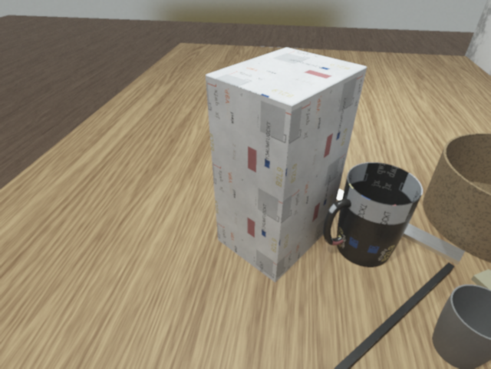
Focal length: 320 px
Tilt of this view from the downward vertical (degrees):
52
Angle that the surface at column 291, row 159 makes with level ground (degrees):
90
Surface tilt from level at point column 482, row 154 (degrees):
89
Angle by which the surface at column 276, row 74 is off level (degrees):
0
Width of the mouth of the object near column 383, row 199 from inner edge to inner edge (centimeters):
8.4
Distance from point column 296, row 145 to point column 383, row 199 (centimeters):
21.7
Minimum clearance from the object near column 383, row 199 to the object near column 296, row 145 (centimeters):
1.0
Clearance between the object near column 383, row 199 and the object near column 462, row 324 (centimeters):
8.2
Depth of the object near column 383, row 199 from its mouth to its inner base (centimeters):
11.0
